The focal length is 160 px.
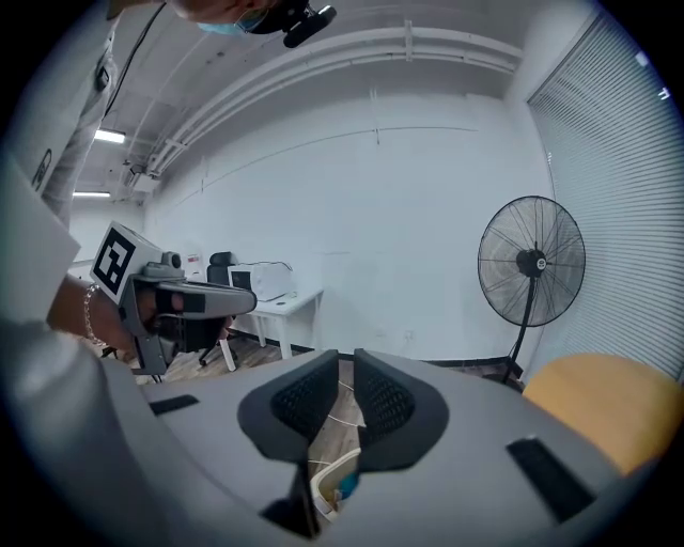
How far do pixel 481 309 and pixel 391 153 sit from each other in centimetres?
158.2

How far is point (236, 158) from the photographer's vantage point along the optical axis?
5.351 ft

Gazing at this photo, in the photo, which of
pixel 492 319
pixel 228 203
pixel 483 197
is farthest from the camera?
pixel 228 203

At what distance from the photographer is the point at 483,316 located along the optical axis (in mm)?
1175

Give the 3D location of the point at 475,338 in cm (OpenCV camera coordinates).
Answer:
(120.8, 62.5, 121.6)

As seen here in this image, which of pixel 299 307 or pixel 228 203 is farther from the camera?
pixel 228 203

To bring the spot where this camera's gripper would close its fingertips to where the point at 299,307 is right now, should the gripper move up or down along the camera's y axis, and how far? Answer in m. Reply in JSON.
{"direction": "down", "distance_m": 0.212}

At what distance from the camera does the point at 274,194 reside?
154.3 cm

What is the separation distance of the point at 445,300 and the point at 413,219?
745 mm

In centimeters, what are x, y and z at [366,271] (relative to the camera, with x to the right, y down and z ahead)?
(18.2, 0.7, 141.1)

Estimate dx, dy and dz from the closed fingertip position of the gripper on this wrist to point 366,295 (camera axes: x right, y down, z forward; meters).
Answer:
(0.194, 0.165, 1.333)

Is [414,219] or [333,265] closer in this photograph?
[414,219]

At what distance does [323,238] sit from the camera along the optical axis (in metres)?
1.470

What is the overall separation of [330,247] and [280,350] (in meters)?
1.337

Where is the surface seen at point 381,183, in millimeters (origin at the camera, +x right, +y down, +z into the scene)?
(304, -749, 1270)

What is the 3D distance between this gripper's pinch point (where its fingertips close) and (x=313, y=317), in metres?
1.598

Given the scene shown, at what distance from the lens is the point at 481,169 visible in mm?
1013

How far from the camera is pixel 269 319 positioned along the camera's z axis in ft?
5.849

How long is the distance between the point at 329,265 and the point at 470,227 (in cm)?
127.1

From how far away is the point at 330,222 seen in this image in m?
1.430

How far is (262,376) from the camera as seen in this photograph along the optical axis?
0.214 feet

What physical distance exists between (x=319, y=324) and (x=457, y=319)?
1.322m

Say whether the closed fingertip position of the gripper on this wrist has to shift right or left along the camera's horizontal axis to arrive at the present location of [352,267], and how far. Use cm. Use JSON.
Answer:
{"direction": "right", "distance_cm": 6.8}

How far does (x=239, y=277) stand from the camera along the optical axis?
1.165 metres

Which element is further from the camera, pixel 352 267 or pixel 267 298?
pixel 352 267

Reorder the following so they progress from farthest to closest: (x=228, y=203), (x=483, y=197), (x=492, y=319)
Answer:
(x=228, y=203)
(x=492, y=319)
(x=483, y=197)

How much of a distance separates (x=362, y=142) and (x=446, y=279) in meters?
1.417
